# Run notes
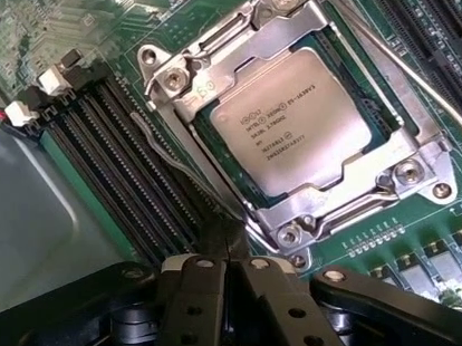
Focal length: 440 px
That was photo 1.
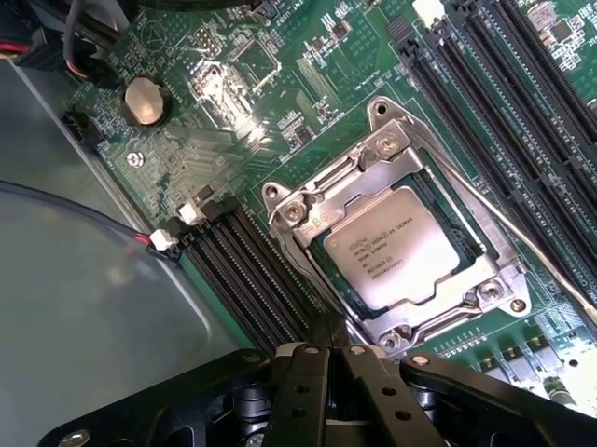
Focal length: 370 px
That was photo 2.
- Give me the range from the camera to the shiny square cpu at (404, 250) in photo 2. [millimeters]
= 145
